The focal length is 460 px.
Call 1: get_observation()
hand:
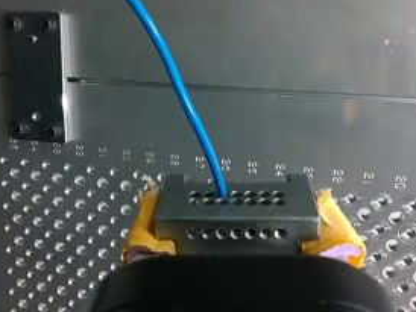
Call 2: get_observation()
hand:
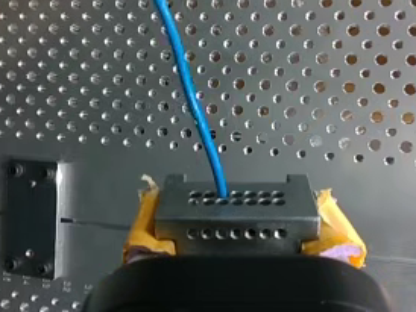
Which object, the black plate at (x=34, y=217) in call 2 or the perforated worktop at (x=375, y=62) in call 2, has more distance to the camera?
the black plate

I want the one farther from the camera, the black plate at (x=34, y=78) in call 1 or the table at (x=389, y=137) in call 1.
the black plate

